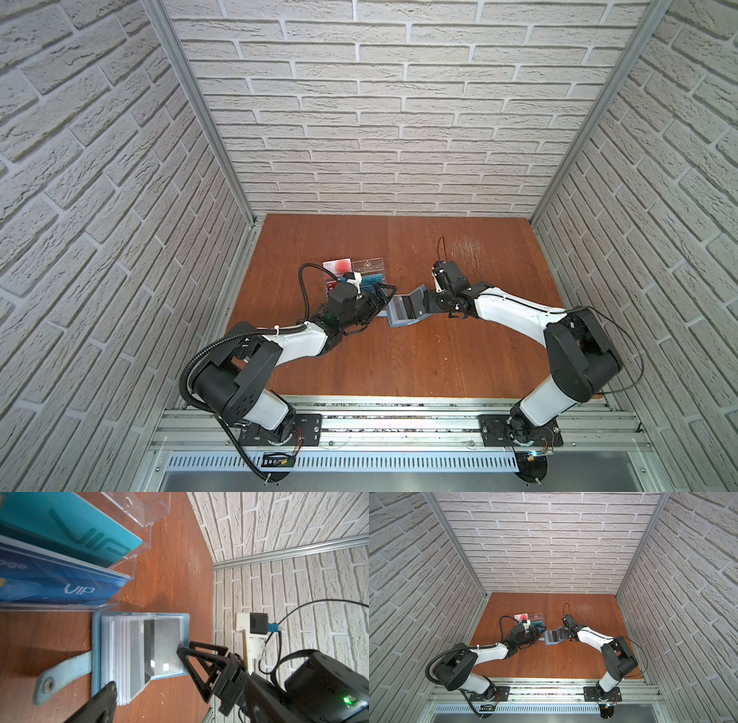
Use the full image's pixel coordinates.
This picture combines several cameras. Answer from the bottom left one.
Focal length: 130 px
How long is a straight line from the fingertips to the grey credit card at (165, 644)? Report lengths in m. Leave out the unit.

0.122

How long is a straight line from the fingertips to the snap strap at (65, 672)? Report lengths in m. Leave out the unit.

0.112

